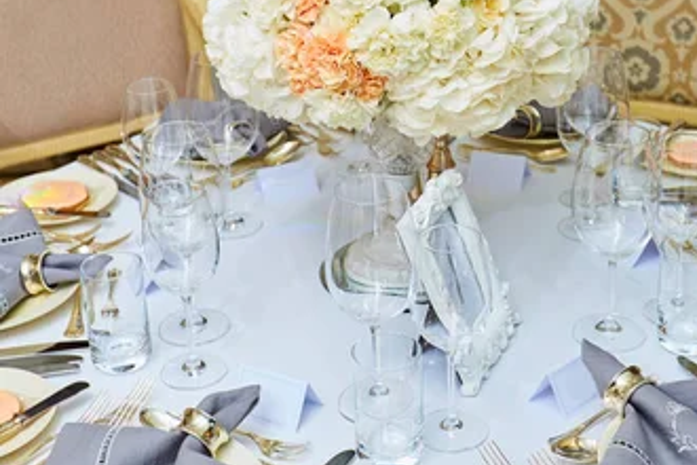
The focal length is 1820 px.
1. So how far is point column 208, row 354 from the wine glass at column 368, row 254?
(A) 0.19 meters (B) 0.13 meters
(A)
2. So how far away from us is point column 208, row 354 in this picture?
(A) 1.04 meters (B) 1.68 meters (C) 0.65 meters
(B)
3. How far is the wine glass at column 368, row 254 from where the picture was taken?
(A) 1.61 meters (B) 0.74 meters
(A)
